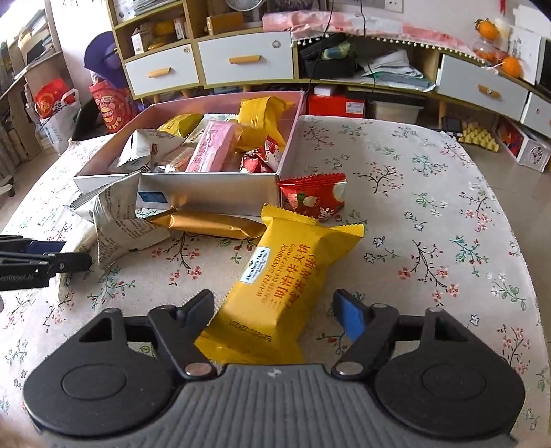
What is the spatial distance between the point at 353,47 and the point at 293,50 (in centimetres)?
22.0

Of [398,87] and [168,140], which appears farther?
[398,87]

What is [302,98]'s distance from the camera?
0.946ft

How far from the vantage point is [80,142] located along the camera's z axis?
0.433 metres

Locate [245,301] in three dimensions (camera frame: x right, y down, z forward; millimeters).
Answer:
(-13, 32, 118)

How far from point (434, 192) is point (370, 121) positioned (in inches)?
6.47

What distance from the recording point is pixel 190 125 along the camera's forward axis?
0.327m

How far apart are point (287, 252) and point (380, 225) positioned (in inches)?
4.45

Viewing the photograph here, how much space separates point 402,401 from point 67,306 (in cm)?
26.4

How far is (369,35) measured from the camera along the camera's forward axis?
25.58 inches

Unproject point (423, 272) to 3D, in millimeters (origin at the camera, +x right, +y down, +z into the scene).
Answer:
(117, 30, 174)

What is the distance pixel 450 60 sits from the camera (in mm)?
595

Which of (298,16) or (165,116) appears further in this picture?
(298,16)

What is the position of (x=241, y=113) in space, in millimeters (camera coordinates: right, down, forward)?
(-37, -142, 276)

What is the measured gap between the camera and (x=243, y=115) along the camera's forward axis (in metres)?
0.270

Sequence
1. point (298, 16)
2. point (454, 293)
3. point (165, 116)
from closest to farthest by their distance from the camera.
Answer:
point (454, 293)
point (165, 116)
point (298, 16)

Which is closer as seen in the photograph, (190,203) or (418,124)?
(190,203)

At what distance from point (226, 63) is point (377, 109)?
0.630 m

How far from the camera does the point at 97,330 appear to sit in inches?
2.69

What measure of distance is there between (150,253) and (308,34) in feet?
2.955

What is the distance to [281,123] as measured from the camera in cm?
31.6

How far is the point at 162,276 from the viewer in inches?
7.50

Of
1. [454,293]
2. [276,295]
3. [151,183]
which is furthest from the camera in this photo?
[151,183]
